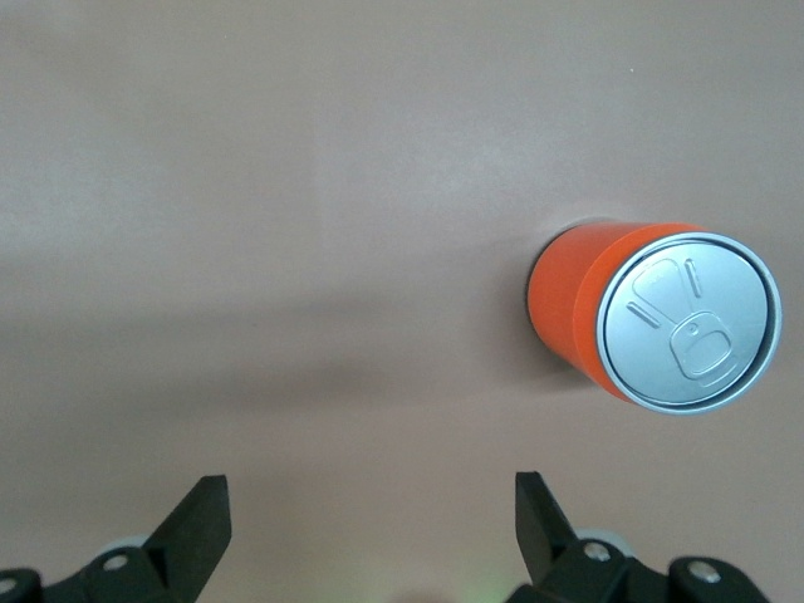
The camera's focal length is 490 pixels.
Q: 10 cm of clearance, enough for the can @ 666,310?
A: No
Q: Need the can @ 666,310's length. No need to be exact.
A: 25 cm
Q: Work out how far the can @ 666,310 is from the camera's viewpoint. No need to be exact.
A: 42 cm
